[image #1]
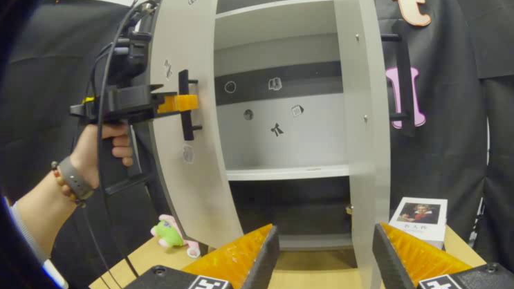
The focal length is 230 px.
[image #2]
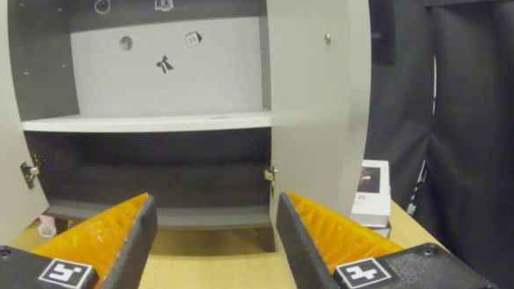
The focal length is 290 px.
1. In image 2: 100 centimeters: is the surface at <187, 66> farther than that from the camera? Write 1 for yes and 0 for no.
0
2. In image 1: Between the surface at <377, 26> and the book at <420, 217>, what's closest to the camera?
the surface at <377, 26>
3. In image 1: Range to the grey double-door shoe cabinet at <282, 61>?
65.7 centimeters
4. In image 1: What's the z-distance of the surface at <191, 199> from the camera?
52.6 centimeters
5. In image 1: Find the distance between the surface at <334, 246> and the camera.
52.9 centimeters
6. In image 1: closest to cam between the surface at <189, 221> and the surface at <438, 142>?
the surface at <189, 221>
